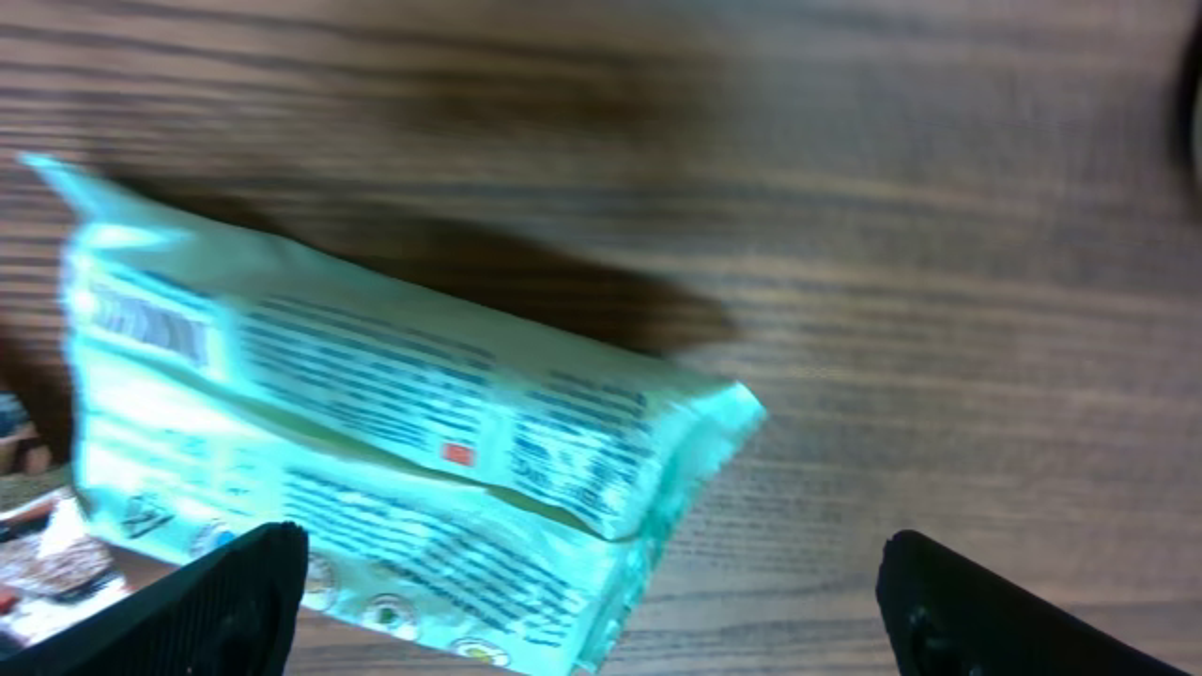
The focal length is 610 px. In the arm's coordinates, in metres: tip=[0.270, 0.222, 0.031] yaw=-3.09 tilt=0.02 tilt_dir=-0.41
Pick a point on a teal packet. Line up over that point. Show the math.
Teal packet: at (485, 451)
Going straight down, the gripper lands at: (596, 511)
Offset right in the picture ≈ -0.020 m
Offset up in the picture ≈ 0.009 m
Picture right, in the arm's axes = (cos(yaw), sin(yaw)) = (cos(-3.09), sin(-3.09)) = (-0.999, -0.052)
Picture up, in the arm's axes = (-sin(yaw), cos(yaw)) = (0.052, -0.999)
Move = offset right * picture right + offset up * picture up = -0.020 * (-0.999, -0.052) + 0.009 * (0.052, -0.999) = (0.020, -0.008) m
Goal = tip + move = (0.270, 0.222) + (0.020, -0.008) = (0.290, 0.214) m
Distance to move = sqrt(0.020^2 + (-0.008)^2) = 0.022 m
Already lined up (within 0.02 m)? 0.022 >= 0.02, so no
